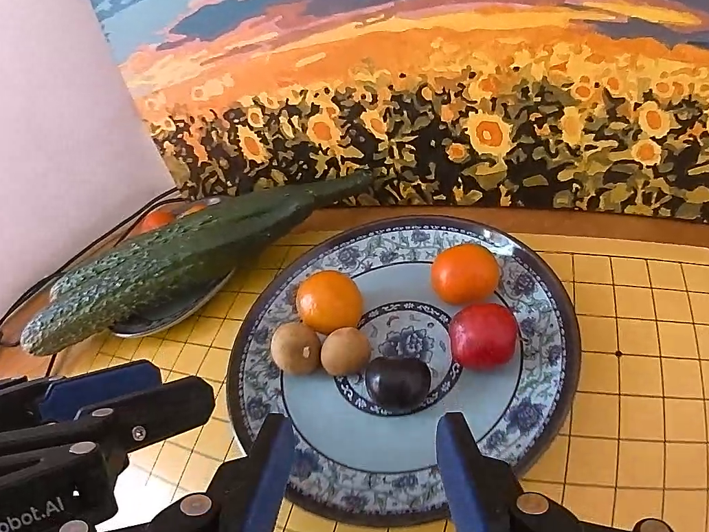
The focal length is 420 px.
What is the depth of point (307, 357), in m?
0.206
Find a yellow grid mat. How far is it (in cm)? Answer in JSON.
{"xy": [662, 404], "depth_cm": 16.0}
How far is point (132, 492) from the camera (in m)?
0.205
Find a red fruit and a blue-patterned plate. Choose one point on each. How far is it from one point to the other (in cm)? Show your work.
Red fruit: pixel (484, 335), depth ≈ 17.6 cm
Blue-patterned plate: pixel (545, 404), depth ≈ 16.8 cm
Gap across the image ≈ 4.0 cm
Depth gap = 17.6 - 16.8 = 0.8 cm
Straight-line distance = sqrt(gap across the image^2 + depth gap^2) = sqrt(4.0^2 + 0.8^2) = 4.1 cm
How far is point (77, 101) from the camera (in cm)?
30.2
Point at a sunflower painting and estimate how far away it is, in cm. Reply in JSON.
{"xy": [470, 60], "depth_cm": 20.2}
